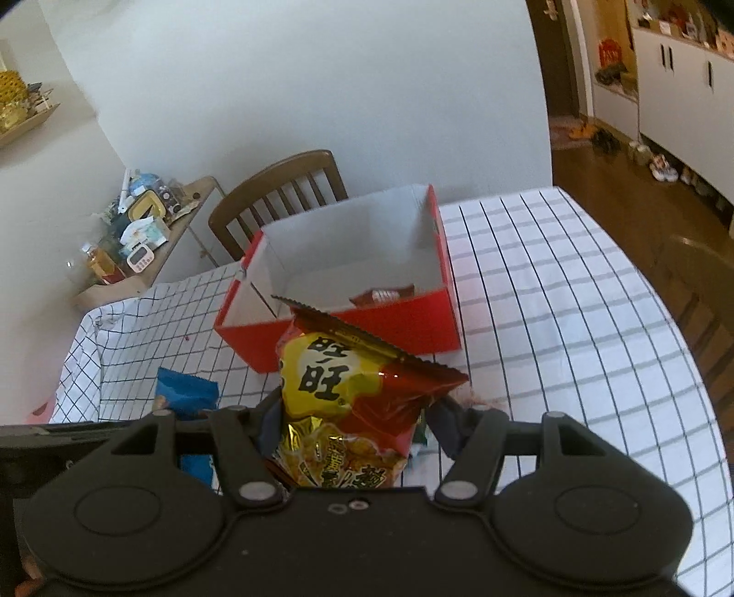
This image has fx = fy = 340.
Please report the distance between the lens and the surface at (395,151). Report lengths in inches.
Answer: Looks like 45 inches.
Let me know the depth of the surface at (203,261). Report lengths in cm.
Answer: Depth: 103 centimetres.
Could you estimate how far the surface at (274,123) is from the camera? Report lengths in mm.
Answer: That's 1049 millimetres.
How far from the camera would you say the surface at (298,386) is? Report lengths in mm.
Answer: Around 125 millimetres.
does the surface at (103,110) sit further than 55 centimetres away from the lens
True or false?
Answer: true
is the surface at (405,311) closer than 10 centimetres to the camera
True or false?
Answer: false
